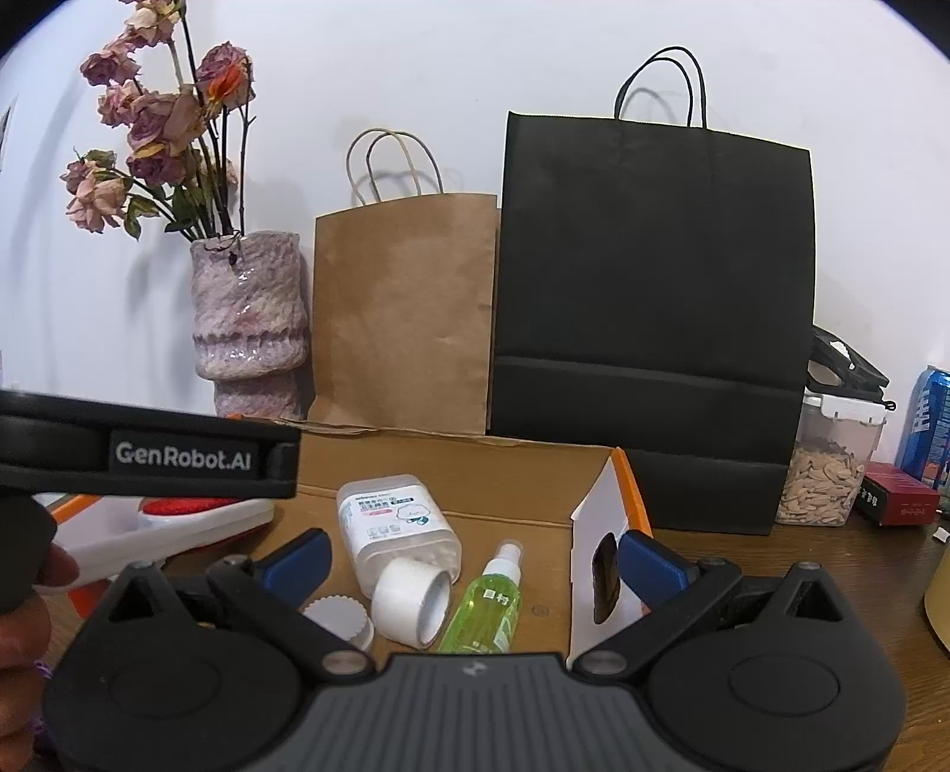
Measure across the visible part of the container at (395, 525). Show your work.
True size ~ 6.3 cm
Edge pixels: (345, 542), (449, 523)
Apparent size = sqrt((449 - 345)**2 + (542 - 523)**2) = 106 px
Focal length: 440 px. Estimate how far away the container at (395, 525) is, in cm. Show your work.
Depth = focal length * true size / apparent size = 440 * 6.3 / 106 = 26.2 cm
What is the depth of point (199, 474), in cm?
8.7
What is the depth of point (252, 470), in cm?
9.7
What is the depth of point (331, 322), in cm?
42.1
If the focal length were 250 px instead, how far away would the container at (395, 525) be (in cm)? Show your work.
Depth = focal length * true size / apparent size = 250 * 6.3 / 106 = 14.9 cm
